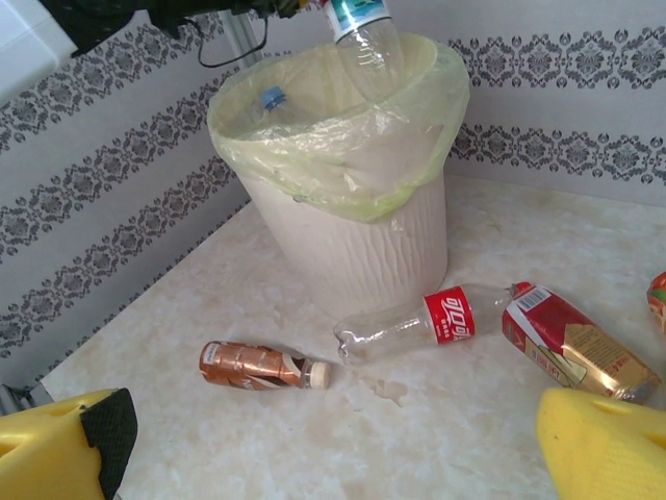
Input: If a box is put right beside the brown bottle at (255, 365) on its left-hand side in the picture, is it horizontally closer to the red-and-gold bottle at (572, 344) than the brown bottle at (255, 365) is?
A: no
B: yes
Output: A: no
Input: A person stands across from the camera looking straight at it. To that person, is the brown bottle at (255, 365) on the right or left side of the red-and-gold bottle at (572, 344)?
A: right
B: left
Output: A: right
